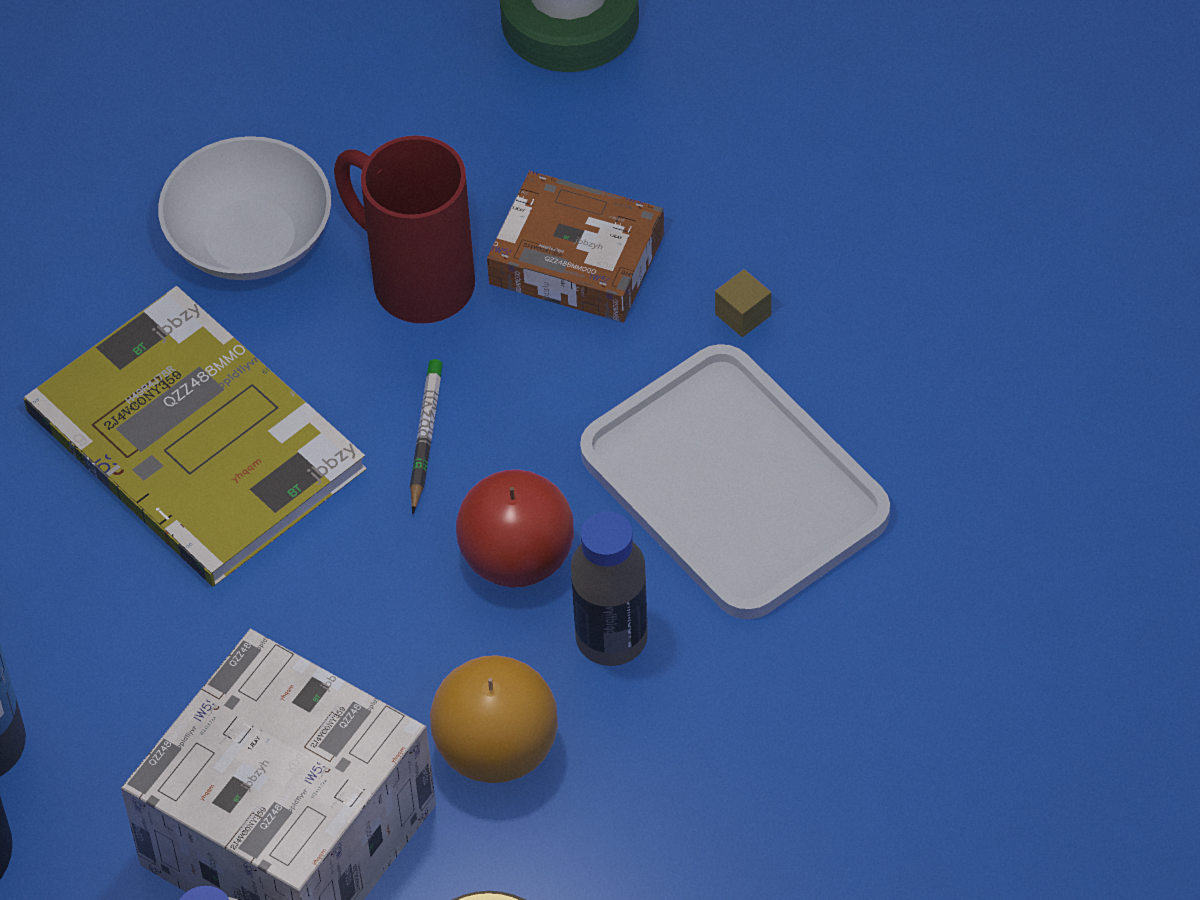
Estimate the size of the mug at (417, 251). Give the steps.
True span ≈ 12.4 cm
Edges: (392, 140), (434, 321)
Apparent span = √((434 − 392)² + (321 − 140)²) = 186 px
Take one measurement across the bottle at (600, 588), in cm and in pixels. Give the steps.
True span ≈ 4.3 cm
Edges: (572, 590), (645, 587)
Apparent span = √((645 − 572)² + (590 − 587)²) = 73 px
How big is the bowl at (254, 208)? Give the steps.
True span ≈ 11.0 cm
Edges: (158, 208), (329, 208)
Apparent span = 329 − 158 = 171 px
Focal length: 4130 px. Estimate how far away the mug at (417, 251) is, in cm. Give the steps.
Depth = focal length × true span ÷ apparent span = 4130 × 12.4 ÷ 186 = 275.3 cm
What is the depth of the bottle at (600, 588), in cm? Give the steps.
Depth = focal length × true span ÷ apparent span = 4130 × 4.3 ÷ 73 = 243.3 cm
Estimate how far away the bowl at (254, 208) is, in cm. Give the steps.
Depth = focal length × true span ÷ apparent span = 4130 × 11.0 ÷ 171 = 265.7 cm
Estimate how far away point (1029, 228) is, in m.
2.663
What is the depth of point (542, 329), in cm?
262.8
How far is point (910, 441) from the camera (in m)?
2.571
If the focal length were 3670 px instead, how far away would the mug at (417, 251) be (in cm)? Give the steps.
Depth = focal length × true span ÷ apparent span = 3670 × 12.4 ÷ 186 = 244.7 cm
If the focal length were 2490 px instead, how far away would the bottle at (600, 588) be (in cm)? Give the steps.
Depth = focal length × true span ÷ apparent span = 2490 × 4.3 ÷ 73 = 146.7 cm
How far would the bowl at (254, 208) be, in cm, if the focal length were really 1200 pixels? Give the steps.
Depth = focal length × true span ÷ apparent span = 1200 × 11.0 ÷ 171 = 77.2 cm
